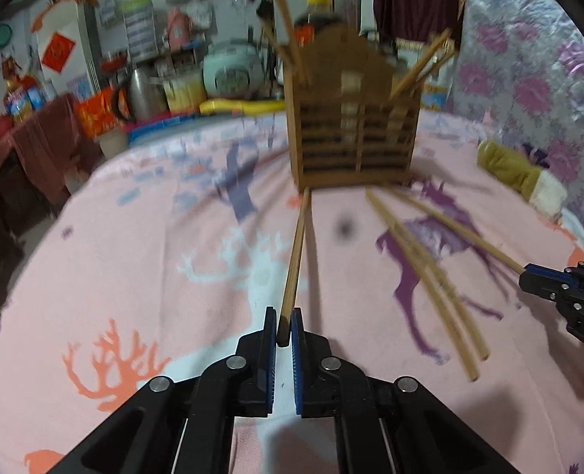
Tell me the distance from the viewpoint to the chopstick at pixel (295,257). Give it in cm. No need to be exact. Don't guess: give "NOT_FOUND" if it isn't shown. 18cm
